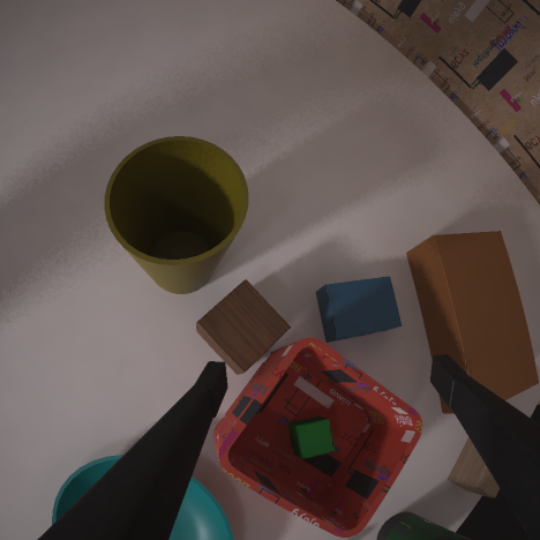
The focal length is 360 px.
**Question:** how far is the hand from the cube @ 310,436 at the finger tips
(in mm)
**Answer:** 125 mm

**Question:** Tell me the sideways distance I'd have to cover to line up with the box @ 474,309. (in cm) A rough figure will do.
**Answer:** right: 14 cm

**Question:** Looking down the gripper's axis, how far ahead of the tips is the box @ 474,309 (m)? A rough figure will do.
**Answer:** 0.15 m

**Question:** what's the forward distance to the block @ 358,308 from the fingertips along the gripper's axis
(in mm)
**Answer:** 144 mm

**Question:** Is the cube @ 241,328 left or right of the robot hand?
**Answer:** left

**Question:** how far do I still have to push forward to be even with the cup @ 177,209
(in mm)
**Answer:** 125 mm

